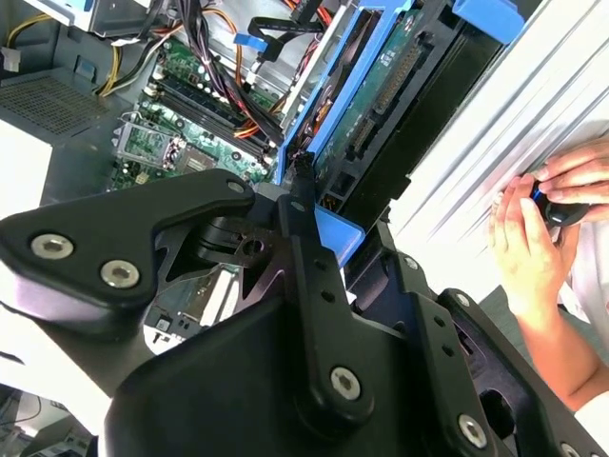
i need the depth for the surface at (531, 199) 41.1 centimetres or so.
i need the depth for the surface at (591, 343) 60.0 centimetres or so.
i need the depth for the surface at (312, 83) 28.5 centimetres or so.
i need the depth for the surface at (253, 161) 46.1 centimetres or so.
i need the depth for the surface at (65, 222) 7.0 centimetres or so.
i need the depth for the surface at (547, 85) 40.7 centimetres or so.
